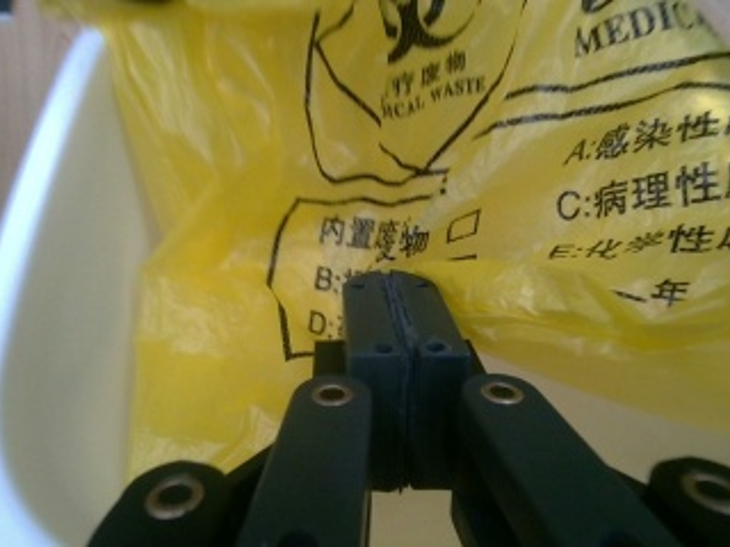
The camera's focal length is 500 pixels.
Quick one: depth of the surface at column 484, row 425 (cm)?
6.3
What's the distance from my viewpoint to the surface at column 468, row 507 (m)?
0.069
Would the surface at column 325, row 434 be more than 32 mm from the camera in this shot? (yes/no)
Yes.
